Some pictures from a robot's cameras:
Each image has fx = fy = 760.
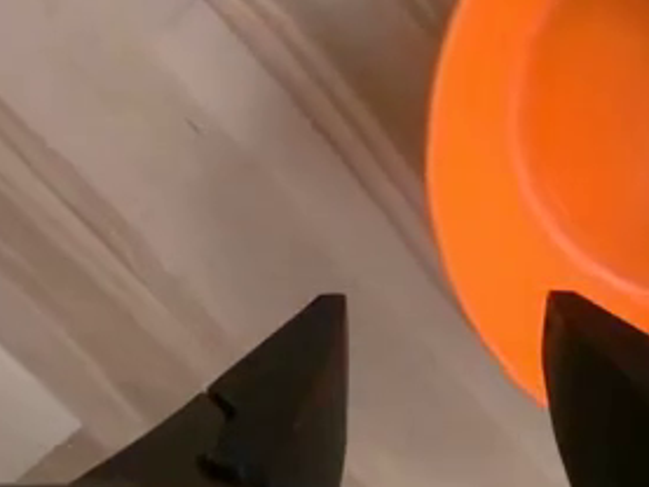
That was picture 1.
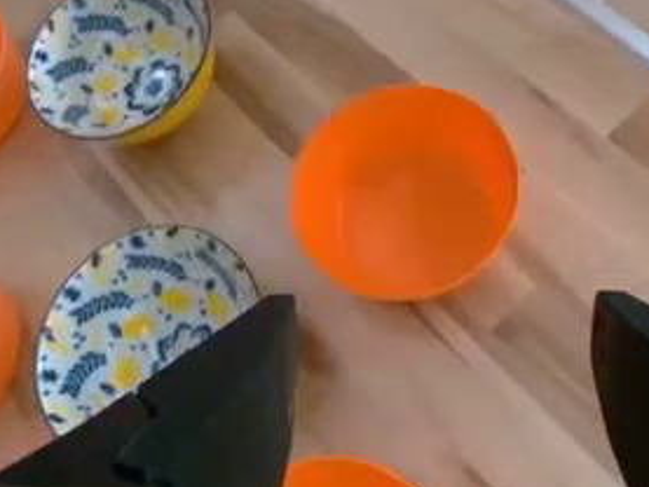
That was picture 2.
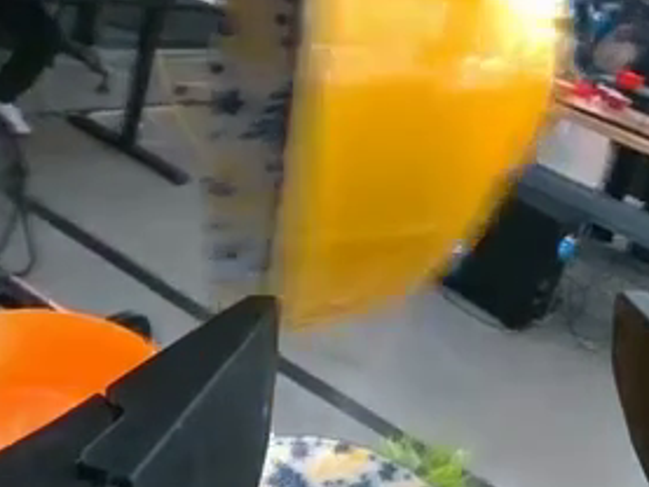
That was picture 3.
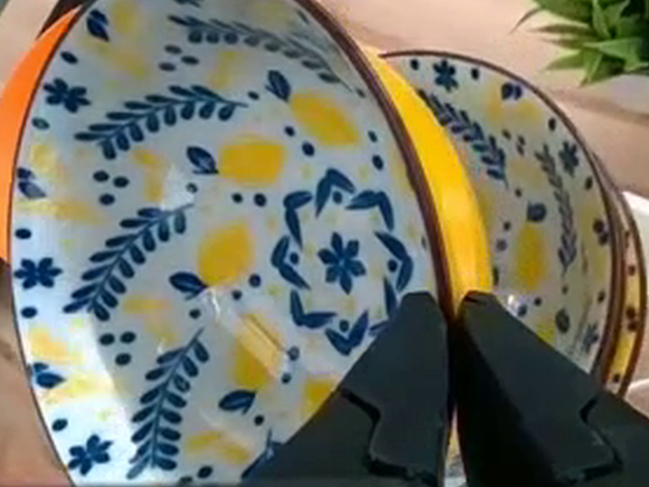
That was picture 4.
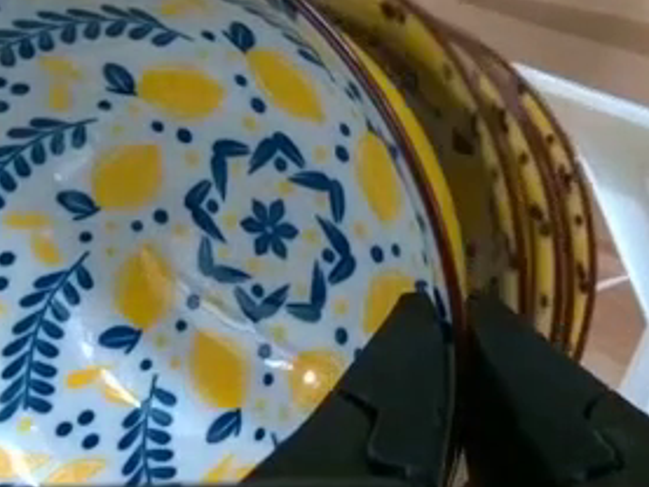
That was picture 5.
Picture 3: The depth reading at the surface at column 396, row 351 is 2.582 m.
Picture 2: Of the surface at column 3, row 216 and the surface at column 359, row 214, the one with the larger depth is the surface at column 3, row 216.
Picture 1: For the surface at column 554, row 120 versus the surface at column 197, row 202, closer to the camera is the surface at column 554, row 120.
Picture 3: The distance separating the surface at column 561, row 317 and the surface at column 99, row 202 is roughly 1.918 m.
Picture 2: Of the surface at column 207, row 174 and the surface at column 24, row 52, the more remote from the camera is the surface at column 24, row 52.
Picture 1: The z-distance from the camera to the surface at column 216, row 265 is 0.186 m.
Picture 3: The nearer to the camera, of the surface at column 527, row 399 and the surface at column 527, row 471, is the surface at column 527, row 471.
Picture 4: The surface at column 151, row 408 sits 0.174 m from the camera.
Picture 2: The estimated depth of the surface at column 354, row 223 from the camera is 0.432 m.
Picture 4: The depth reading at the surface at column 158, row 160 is 0.176 m.
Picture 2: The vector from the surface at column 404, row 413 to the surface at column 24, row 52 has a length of 0.380 m.
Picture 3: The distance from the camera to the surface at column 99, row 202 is 3.020 m.
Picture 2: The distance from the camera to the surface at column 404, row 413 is 0.391 m.
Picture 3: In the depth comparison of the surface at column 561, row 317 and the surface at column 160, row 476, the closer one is the surface at column 160, row 476.
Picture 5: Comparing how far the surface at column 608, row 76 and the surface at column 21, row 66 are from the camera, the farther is the surface at column 608, row 76.
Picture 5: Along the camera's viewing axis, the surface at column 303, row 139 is 0.147 m out.
